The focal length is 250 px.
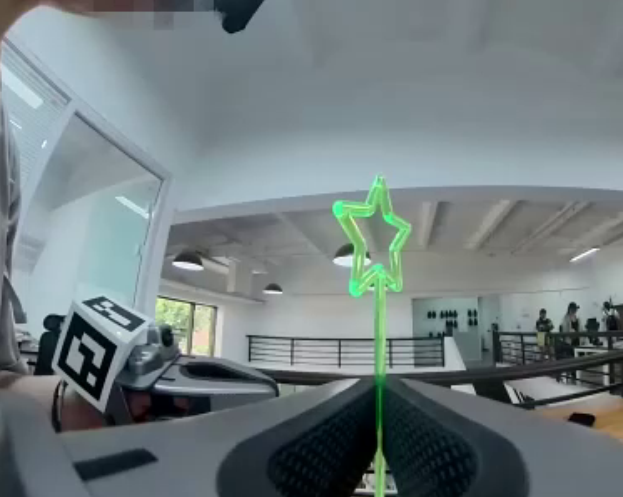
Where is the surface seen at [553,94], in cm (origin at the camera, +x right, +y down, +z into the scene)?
(196.5, -141.7, 133.0)

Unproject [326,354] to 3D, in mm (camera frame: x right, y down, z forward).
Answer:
(325, 2928, 6709)

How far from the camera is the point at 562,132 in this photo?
4.022 ft

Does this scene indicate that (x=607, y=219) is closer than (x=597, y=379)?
No

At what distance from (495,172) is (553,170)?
0.468 metres

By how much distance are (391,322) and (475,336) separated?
2.268 meters

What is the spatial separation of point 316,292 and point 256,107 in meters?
5.372

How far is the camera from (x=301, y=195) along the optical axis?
176.7cm

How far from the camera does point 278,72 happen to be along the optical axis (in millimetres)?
2352

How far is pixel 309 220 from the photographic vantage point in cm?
544.2

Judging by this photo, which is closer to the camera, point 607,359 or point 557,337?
point 607,359

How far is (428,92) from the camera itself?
1.705 m

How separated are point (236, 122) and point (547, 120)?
2674 millimetres

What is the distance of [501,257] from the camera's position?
5.409 m

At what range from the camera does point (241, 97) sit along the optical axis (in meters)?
2.397

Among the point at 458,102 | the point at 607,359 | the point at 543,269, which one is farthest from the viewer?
the point at 543,269

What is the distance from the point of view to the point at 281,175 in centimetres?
187.7

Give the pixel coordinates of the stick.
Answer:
(378, 337)
